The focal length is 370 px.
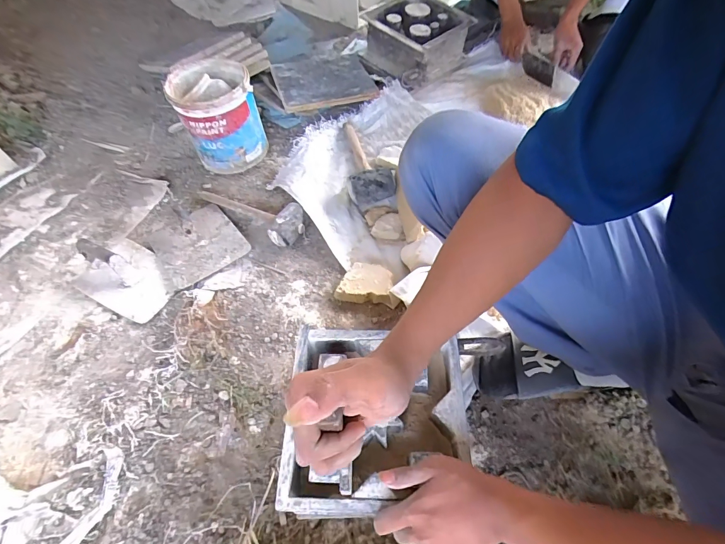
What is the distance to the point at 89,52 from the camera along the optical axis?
1.247m

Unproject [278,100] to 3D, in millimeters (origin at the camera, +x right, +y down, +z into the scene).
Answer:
(-227, -461, 1025)

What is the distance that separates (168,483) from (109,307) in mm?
367

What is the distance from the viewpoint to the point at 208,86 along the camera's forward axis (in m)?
0.818

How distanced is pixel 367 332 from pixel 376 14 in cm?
100.1

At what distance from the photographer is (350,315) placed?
70.8cm

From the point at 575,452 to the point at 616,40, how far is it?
548 mm

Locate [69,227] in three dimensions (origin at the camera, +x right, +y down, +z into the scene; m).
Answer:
(-0.682, -0.103, 0.873)

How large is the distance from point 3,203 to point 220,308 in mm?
695

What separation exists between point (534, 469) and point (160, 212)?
0.911 metres

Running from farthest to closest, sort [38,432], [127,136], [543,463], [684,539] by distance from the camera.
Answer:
1. [127,136]
2. [38,432]
3. [543,463]
4. [684,539]

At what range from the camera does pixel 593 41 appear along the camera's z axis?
105.1 cm

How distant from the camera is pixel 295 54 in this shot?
1188 mm

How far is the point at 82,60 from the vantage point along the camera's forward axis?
4.029ft

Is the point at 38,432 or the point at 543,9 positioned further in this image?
the point at 543,9

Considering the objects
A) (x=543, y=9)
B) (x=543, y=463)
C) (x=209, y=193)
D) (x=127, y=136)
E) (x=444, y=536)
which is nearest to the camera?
(x=444, y=536)

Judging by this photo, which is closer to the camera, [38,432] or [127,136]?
[38,432]

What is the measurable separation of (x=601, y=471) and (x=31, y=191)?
1.347 metres

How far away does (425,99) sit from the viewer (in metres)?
1.115

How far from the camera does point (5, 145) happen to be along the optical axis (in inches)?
38.78

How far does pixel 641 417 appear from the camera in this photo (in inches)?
22.23

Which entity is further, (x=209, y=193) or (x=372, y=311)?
(x=209, y=193)

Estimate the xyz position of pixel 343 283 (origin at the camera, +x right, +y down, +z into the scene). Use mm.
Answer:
(-36, 22, 708)
